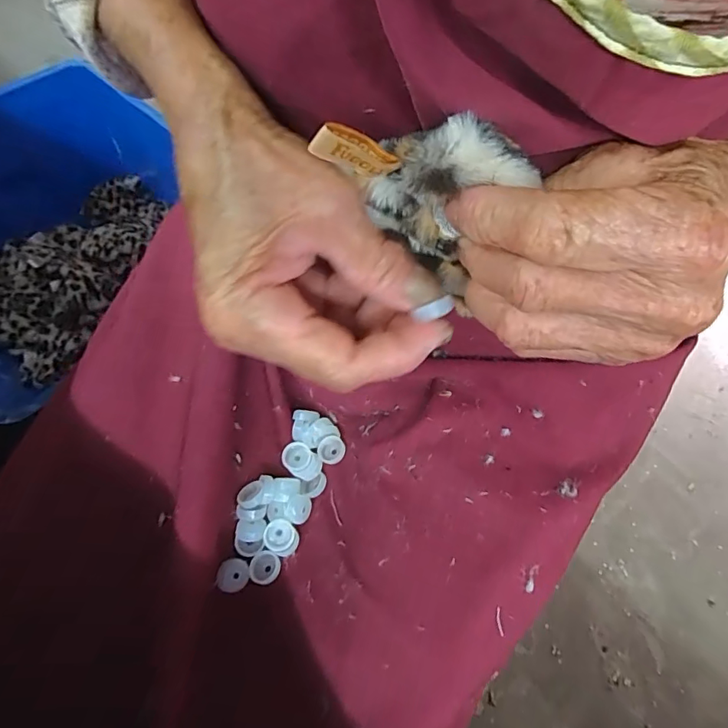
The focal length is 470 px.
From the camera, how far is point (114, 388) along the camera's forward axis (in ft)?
0.926

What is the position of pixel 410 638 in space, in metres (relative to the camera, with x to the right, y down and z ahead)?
(0.022, 0.121, 0.215)

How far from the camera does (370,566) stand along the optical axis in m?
0.234

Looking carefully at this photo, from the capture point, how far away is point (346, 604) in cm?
23.4

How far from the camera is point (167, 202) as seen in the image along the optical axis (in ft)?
3.559

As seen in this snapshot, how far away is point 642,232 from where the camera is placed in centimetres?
12.1

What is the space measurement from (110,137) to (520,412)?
3.749 feet

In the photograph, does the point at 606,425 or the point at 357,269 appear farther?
the point at 606,425

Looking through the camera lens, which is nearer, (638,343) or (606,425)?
(638,343)

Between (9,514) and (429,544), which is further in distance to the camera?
(9,514)

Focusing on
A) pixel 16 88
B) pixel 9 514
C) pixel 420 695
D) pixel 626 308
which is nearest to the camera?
pixel 626 308

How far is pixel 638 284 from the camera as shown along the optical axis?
0.133 meters

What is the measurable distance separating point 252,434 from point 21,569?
4.95 inches

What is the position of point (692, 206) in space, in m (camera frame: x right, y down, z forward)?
(0.090, -0.043, 0.120)

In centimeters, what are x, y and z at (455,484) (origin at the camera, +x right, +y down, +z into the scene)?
(4.8, 6.0, 24.0)

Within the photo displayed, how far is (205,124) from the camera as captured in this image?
0.165 meters

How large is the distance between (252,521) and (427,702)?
0.417 ft

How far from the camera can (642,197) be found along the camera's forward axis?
4.79 inches

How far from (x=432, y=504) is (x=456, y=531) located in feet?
0.057

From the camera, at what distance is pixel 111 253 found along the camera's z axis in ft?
3.117

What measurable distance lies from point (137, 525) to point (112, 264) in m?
0.835

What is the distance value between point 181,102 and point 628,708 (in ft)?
3.181

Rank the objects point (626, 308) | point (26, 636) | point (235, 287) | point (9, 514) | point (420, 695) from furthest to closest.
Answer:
point (9, 514), point (26, 636), point (420, 695), point (235, 287), point (626, 308)
